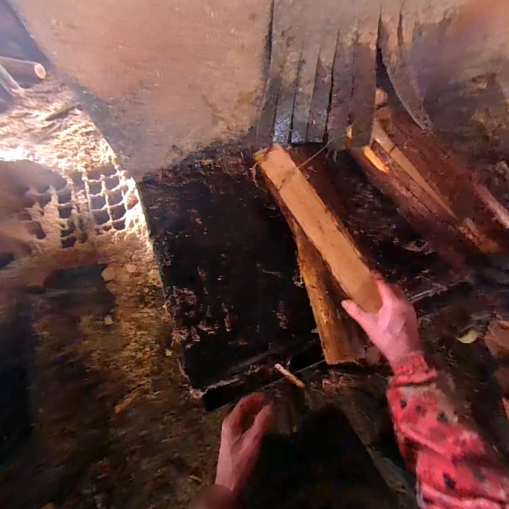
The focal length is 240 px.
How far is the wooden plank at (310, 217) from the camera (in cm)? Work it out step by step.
Endpoints: (267, 148), (377, 309)
Actual span ≈ 39.3 cm
Span in pixels = √((377 − 267)² + (309 − 148)²) = 195 px
Depth = focal length × actual span / span in pixels = 240 × 39.3 / 195 = 48.4 cm
